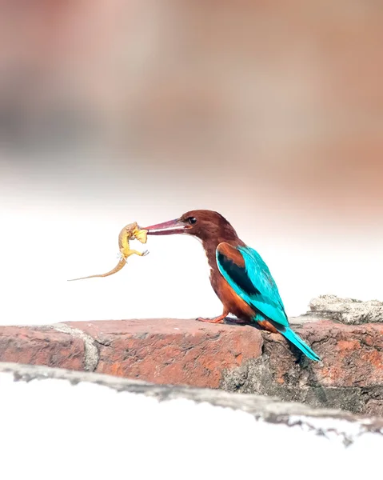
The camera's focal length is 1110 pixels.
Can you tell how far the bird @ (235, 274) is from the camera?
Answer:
127.8 cm
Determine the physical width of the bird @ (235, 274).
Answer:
10.2 cm
